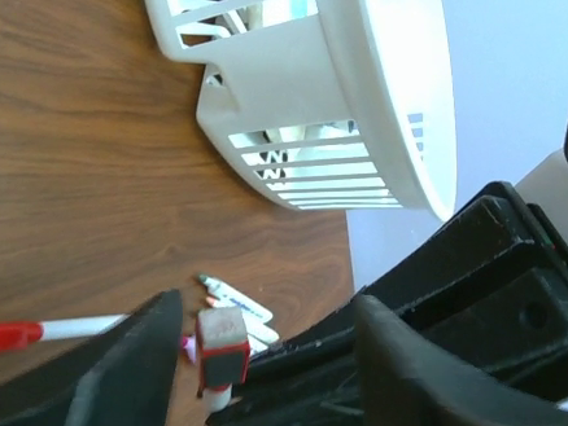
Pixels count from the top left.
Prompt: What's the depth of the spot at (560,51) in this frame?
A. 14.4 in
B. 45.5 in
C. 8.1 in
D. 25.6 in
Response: D. 25.6 in

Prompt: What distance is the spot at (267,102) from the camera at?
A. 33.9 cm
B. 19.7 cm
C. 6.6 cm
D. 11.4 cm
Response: A. 33.9 cm

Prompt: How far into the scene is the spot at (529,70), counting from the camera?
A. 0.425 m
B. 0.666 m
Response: B. 0.666 m

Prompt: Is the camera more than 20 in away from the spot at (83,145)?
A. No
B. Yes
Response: A. No

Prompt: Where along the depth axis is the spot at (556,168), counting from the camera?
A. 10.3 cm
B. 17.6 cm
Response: B. 17.6 cm

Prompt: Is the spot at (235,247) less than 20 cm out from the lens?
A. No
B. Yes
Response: A. No

